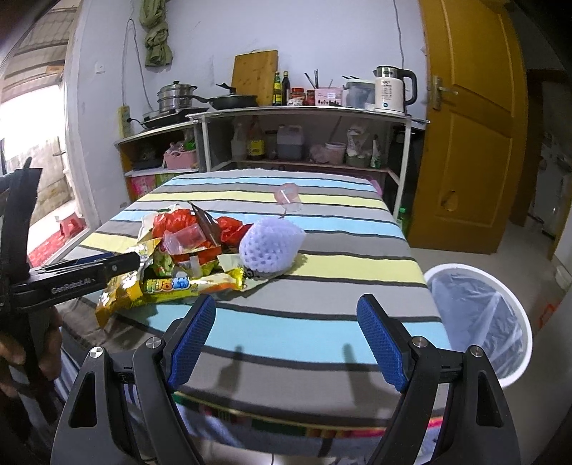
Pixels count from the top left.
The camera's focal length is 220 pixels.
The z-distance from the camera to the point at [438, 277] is 304 millimetres.
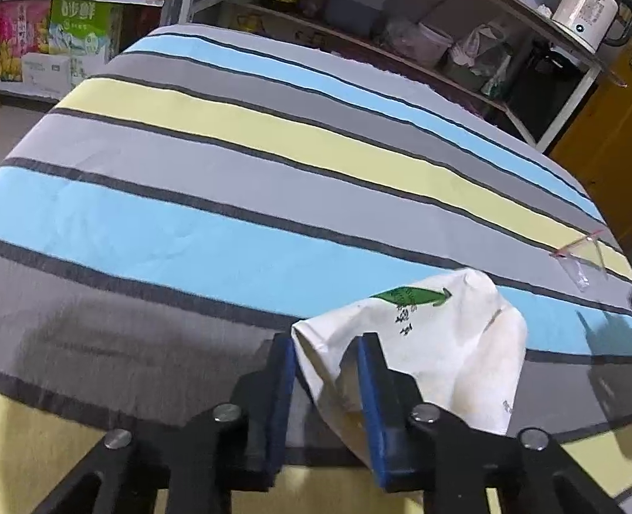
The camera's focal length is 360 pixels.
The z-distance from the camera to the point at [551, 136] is 806 millimetres.
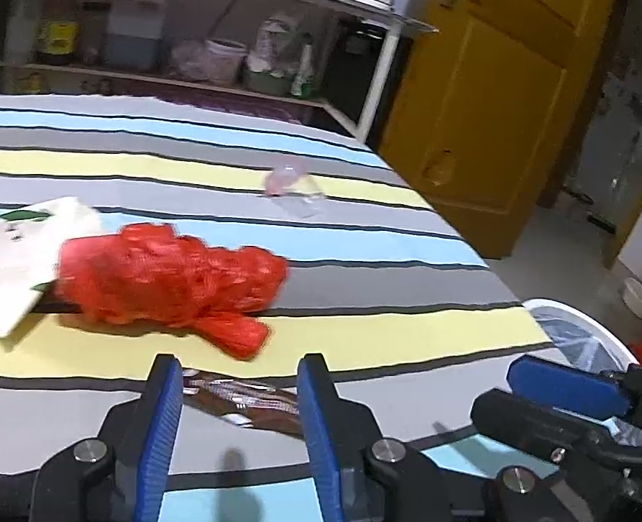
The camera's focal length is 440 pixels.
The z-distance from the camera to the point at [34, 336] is 182 millimetres.
